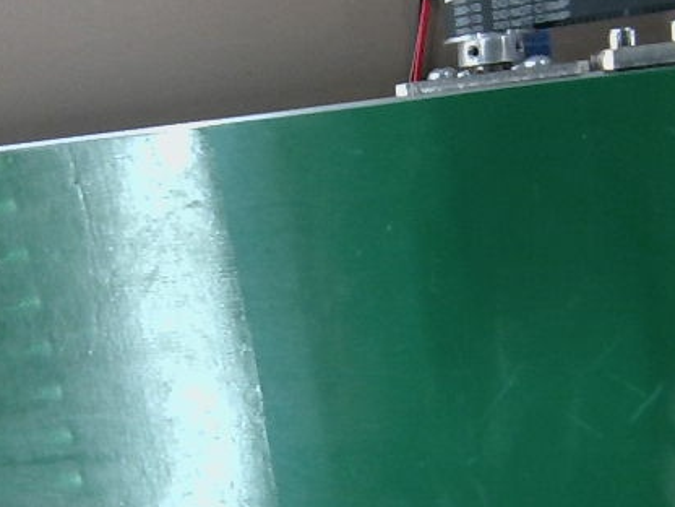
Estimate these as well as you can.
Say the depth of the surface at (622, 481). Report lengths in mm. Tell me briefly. From where the picture was taken, the surface at (622, 481) is about 201 millimeters away.
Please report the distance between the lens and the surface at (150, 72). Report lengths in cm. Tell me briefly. The surface at (150, 72) lies at roughly 27.8 centimeters from the camera.
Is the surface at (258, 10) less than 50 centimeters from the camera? Yes
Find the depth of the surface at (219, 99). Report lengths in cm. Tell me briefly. Seen from the camera, the surface at (219, 99) lies at a depth of 27.5 centimeters.
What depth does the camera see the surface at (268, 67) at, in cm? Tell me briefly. Looking through the camera, the surface at (268, 67) is about 27.0 centimeters away.
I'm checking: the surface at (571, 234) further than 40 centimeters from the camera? No
